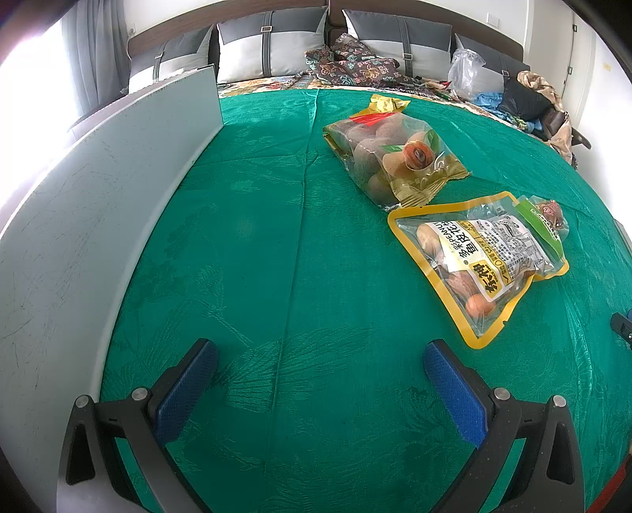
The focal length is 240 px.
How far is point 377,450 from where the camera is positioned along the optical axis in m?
0.08

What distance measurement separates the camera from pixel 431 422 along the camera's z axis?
0.09 meters

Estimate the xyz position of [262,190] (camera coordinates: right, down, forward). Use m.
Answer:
(-0.044, -0.063, 0.181)

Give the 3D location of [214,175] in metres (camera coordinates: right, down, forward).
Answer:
(-0.098, -0.090, 0.201)

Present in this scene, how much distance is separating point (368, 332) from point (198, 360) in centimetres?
8.0

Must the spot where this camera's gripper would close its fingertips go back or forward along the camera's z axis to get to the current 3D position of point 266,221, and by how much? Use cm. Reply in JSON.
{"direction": "forward", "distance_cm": 2.9}

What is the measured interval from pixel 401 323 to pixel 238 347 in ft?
0.27

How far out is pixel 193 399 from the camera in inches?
3.12

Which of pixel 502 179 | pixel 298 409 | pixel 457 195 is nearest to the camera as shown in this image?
pixel 298 409

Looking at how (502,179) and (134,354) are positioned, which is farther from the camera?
(502,179)

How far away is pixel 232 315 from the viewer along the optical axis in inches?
4.74

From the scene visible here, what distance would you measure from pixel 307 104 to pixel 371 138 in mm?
252

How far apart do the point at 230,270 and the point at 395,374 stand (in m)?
0.11

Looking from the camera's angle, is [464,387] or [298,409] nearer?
[464,387]

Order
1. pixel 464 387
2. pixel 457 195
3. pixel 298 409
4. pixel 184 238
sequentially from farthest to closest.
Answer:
pixel 457 195, pixel 184 238, pixel 298 409, pixel 464 387

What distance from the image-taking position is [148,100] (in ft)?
0.40

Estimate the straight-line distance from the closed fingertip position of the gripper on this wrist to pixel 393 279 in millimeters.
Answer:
52

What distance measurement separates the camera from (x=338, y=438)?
0.281 ft

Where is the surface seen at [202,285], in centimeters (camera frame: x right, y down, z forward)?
(-6.8, 0.8, 13.1)

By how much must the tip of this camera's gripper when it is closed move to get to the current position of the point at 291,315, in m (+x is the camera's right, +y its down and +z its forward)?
(-0.013, -0.012, -0.010)

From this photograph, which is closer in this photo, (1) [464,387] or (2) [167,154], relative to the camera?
(1) [464,387]

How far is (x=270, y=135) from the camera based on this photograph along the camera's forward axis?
0.25 m

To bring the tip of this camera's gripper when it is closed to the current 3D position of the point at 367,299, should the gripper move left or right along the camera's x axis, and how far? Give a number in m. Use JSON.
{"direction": "right", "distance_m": 0.026}

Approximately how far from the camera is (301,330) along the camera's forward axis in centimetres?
11.6

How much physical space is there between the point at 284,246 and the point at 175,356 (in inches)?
3.53

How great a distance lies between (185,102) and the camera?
0.576ft

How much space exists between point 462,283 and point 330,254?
0.08 meters
